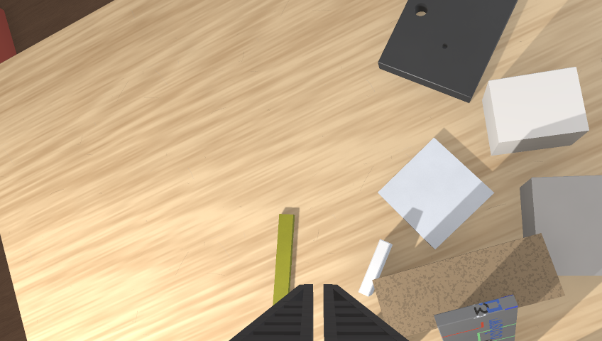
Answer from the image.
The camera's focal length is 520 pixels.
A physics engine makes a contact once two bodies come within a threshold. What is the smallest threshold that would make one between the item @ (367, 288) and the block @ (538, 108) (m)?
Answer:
~0.12m.
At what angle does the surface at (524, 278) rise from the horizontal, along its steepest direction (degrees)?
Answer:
~0°.
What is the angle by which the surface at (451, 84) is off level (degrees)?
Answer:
~1°.
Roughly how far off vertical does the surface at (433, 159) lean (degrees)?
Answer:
~90°.
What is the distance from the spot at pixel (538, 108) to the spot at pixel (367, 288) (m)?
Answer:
~0.21m.
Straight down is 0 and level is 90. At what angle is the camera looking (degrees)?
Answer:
~17°.
